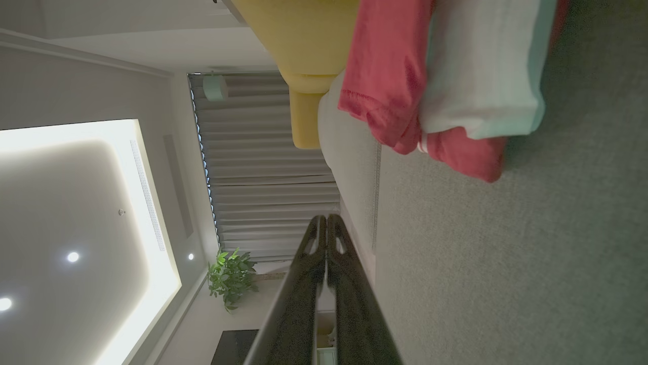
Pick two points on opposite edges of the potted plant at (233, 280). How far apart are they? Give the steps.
True size ≈ 55.1 cm
Edge pixels: (210, 283), (251, 278)
Size in the image = √((251 - 210)² + (283 - 278)²) = 41 px
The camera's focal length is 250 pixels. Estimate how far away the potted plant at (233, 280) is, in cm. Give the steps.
Distance = focal length · true size / size in the image = 250 · 55.1 / 41 = 336.0 cm
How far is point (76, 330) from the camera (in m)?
1.897
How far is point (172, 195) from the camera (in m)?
3.365
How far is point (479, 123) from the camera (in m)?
0.115
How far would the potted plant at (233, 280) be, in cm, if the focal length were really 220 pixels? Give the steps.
Distance = focal length · true size / size in the image = 220 · 55.1 / 41 = 295.7 cm
